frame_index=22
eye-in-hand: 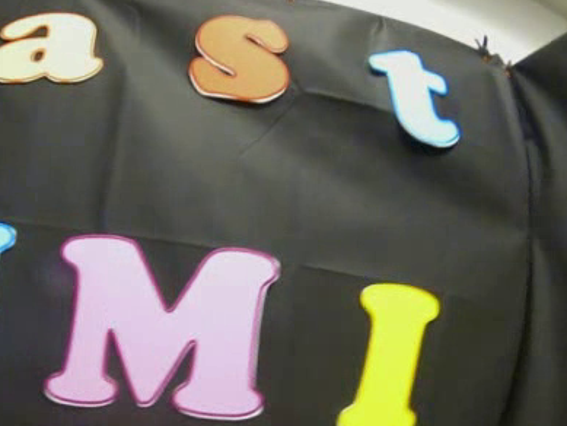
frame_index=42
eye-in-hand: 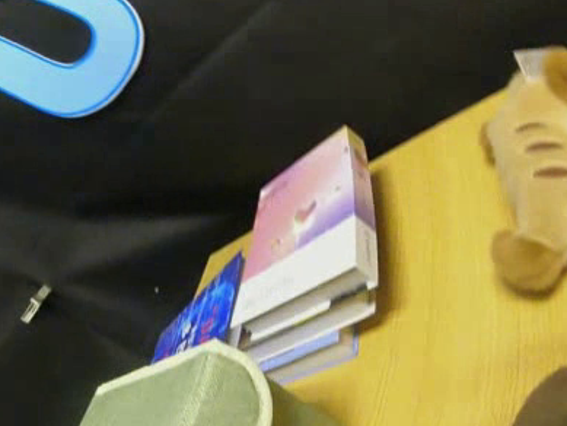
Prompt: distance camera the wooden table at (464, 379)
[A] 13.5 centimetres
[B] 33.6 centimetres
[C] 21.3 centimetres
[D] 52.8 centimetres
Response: [B] 33.6 centimetres

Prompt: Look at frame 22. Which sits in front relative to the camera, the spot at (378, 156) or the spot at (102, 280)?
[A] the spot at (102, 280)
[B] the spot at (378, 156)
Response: [A] the spot at (102, 280)

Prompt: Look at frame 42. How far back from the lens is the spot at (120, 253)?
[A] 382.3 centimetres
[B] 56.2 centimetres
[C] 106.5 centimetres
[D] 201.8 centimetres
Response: [C] 106.5 centimetres

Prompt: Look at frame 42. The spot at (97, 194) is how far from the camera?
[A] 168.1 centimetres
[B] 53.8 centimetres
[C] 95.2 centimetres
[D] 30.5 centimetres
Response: [C] 95.2 centimetres

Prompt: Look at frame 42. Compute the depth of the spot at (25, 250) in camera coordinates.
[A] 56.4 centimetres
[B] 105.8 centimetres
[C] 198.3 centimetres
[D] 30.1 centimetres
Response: [B] 105.8 centimetres

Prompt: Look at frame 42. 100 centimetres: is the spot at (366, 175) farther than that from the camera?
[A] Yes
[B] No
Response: [B] No

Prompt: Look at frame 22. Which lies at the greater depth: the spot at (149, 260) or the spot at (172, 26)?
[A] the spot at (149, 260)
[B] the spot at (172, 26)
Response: [B] the spot at (172, 26)

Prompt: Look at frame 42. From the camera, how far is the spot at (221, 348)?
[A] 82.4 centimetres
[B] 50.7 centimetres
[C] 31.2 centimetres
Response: [C] 31.2 centimetres

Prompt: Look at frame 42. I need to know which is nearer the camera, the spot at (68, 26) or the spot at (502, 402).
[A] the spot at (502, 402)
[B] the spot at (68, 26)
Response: [A] the spot at (502, 402)

